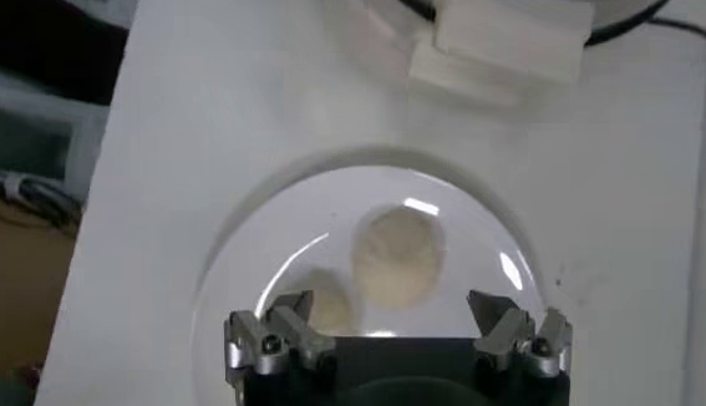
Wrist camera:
The spot at 67,132 sits 0.862 metres from the camera.
The distance between the lens and the spot at 140,335 is 0.358 metres.
Of the spot at 480,30 and the spot at 547,221, the one nearer the lens is the spot at 480,30.
Comparing how far the spot at 702,374 and the spot at 23,184 are from the camera, the nearer is the spot at 702,374.
The z-distance from the camera to the spot at 681,228 is 0.410 metres.
From the spot at 67,132 to the spot at 702,374 it is 1.098 metres.
